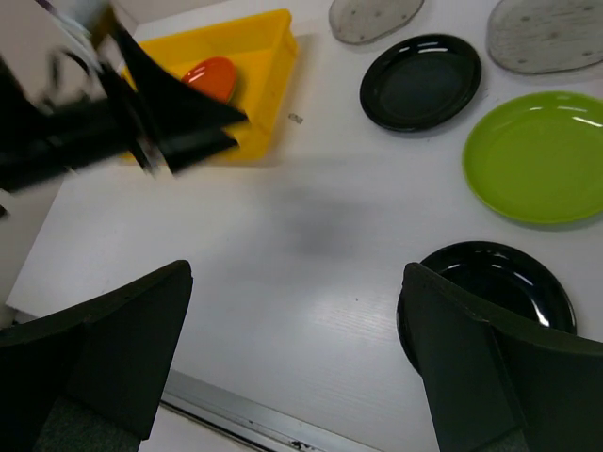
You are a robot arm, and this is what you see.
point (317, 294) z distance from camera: 17.1 in
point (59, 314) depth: 3.6 in
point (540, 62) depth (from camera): 16.5 in
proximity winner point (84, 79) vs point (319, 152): Point (319, 152)
